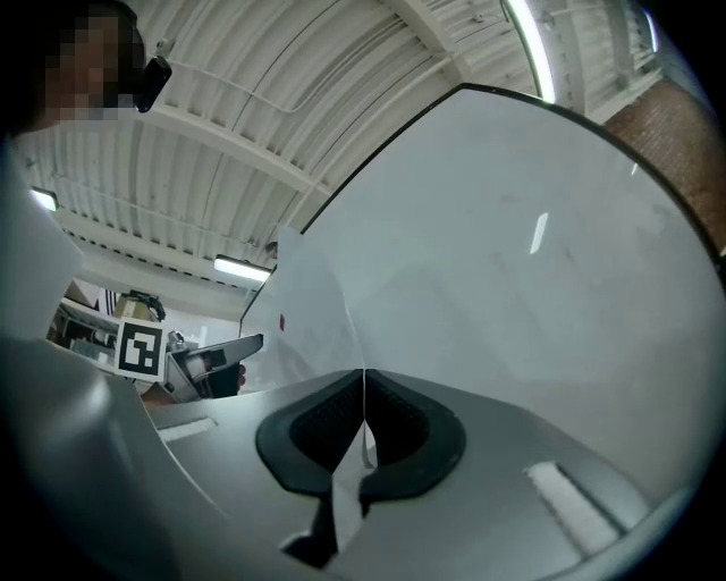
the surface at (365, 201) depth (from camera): 29 cm
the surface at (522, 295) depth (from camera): 12 cm
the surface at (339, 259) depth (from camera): 30 cm
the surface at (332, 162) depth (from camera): 108 cm
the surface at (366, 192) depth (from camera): 29 cm
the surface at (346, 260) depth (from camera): 29 cm
